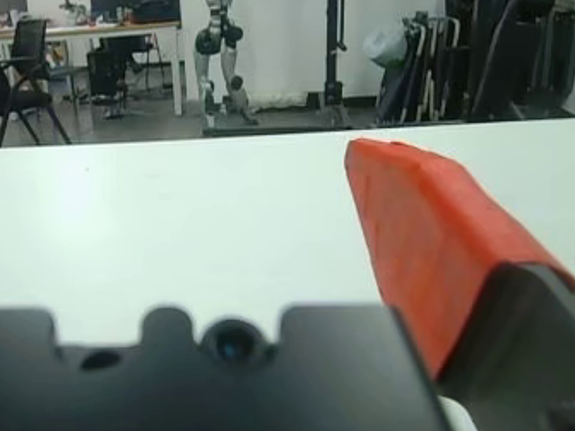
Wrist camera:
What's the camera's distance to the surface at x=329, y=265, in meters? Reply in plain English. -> The surface at x=329, y=265 appears at a camera distance of 0.356 m.
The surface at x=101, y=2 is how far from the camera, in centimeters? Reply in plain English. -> From the lens, the surface at x=101, y=2 is about 342.9 cm away.
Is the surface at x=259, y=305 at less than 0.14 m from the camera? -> No.
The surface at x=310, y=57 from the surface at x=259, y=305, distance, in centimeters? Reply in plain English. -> The straight-line distance between the surface at x=310, y=57 and the surface at x=259, y=305 is 311.8 cm.
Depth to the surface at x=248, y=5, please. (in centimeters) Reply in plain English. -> In camera coordinates, the surface at x=248, y=5 has a depth of 315.8 cm.
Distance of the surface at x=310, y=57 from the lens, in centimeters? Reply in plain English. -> Relative to the camera, the surface at x=310, y=57 sits at a depth of 325.0 cm.
